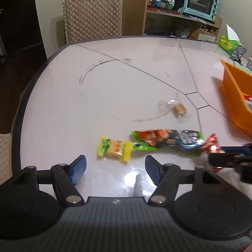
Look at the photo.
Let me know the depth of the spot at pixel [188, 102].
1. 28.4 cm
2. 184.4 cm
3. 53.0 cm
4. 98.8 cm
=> 1
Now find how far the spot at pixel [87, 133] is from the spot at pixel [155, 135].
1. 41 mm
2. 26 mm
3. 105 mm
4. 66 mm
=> 3
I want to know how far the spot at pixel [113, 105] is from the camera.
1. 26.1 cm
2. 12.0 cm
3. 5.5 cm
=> 1
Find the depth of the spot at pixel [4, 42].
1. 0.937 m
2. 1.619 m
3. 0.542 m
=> 2
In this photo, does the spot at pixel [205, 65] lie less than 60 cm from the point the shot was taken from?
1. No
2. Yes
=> 2
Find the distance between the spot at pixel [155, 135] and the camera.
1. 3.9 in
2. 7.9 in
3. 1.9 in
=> 2
